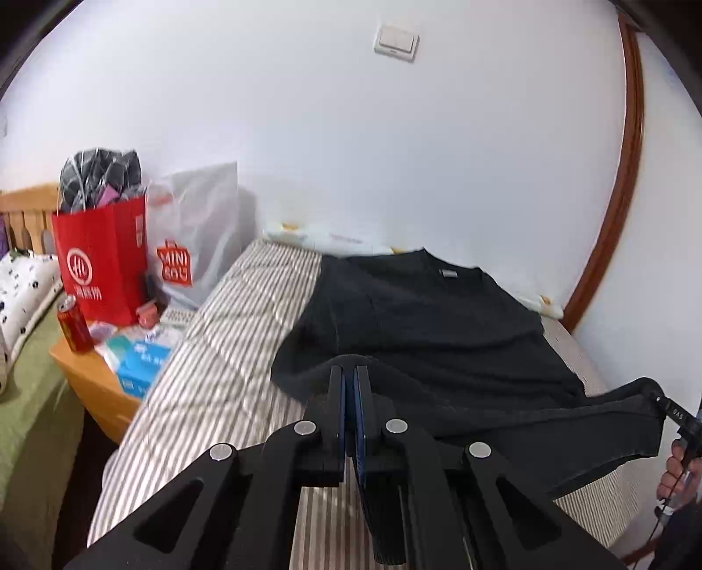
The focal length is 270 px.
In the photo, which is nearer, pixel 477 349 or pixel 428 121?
pixel 477 349

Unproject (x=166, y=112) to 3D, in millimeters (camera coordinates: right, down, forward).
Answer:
(-429, -452, 406)

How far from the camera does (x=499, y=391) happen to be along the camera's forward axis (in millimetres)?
303

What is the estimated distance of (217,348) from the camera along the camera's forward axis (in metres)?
0.283

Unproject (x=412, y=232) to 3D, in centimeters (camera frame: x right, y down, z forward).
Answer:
(14.9, -16.0, 58.6)

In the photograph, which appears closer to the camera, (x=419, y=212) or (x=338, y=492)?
(x=338, y=492)

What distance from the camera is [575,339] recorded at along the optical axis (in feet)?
2.183

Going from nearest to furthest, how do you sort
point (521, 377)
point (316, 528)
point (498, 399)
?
point (316, 528)
point (498, 399)
point (521, 377)

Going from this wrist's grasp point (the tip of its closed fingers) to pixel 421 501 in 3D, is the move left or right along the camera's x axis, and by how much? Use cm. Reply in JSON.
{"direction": "right", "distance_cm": 1.7}

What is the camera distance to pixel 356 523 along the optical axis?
16.1 cm

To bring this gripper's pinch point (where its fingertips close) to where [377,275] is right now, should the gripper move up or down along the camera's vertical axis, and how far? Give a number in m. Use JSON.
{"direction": "up", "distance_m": 0.085}

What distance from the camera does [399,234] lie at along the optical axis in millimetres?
589

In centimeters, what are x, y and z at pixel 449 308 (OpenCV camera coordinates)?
(17.8, 1.1, 44.7)

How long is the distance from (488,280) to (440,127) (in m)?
0.370

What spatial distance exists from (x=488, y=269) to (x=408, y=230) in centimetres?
24.6

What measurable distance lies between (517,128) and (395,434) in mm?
709

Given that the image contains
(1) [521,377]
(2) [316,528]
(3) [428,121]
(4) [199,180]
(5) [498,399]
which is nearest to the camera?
(2) [316,528]

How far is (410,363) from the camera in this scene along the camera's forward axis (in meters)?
0.311

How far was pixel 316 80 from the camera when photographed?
0.412 metres

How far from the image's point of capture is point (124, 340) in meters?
0.404

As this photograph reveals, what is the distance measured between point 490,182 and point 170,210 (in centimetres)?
68.6

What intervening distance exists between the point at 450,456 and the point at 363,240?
55.8 cm

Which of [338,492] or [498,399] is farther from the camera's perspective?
[498,399]

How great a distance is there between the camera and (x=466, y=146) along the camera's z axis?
484 mm

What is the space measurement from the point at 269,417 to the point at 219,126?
57.9cm

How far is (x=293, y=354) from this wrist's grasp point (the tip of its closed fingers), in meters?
0.170

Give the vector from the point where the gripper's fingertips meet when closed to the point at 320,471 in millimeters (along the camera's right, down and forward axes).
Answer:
(-7, 11, -68)
